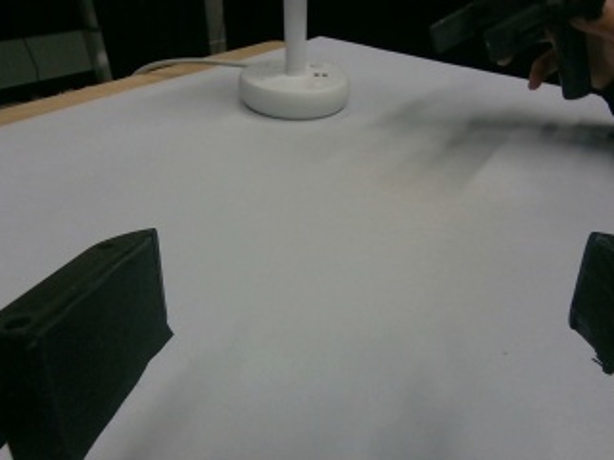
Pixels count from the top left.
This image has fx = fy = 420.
Between the spot at pixel (133, 311) and the spot at pixel (313, 271), the object deeper in the scene is the spot at pixel (313, 271).
Comparing the spot at pixel (58, 305) and the spot at pixel (25, 43), the more distant object is the spot at pixel (25, 43).
In camera coordinates, the spot at pixel (471, 384) has a depth of 18.4 centimeters.
Looking through the camera, the spot at pixel (77, 230) is about 26.7 centimeters away.
Along the camera's viewing axis, the spot at pixel (330, 357) is 19.4 centimeters out.
